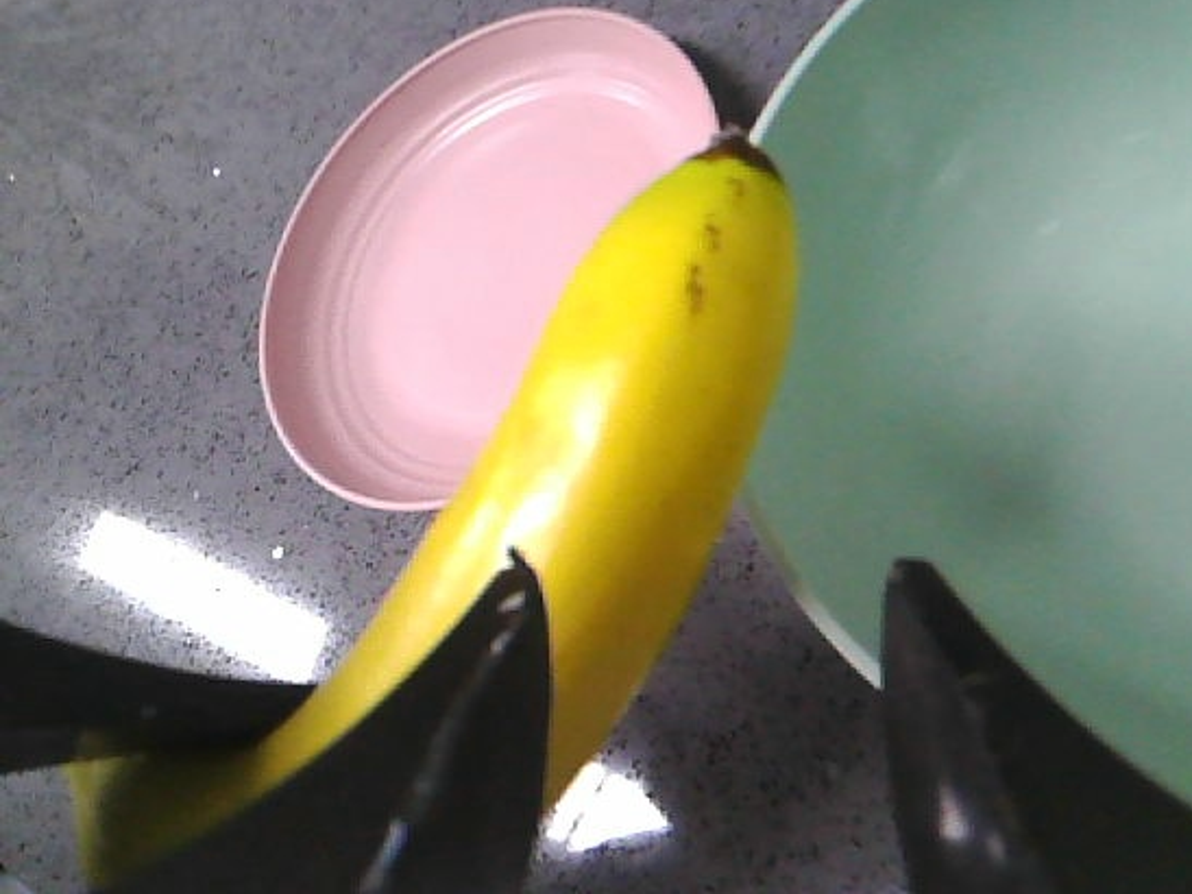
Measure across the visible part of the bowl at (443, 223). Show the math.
Physical size ≈ 19.4 cm
Edge pixels: (294, 456), (613, 14)
Size in pixels = √((613 - 294)² + (456 - 14)²) = 545 px
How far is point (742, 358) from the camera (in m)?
0.164
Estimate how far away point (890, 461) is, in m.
0.257
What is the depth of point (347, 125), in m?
0.488
